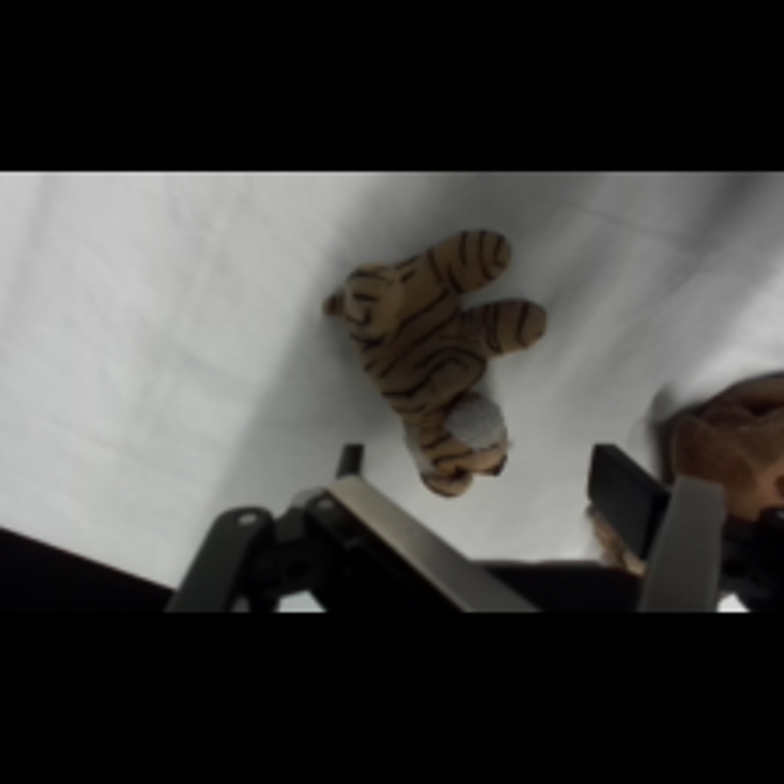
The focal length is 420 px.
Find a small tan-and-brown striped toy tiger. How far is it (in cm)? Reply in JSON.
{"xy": [411, 330], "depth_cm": 21.4}
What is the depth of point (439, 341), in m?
0.216
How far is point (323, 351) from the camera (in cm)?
26.0
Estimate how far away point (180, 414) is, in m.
0.269
